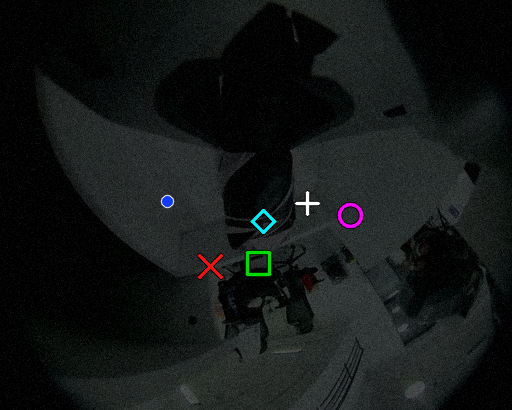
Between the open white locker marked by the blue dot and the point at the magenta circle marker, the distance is 29 cm.
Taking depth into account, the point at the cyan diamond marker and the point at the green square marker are 185 cm apart.
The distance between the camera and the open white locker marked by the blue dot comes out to 16 cm.
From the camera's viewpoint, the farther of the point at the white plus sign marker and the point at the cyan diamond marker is the point at the white plus sign marker.
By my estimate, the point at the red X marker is 17 cm from the camera.
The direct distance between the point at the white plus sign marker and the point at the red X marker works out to 21 cm.
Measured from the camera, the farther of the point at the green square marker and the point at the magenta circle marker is the point at the green square marker.
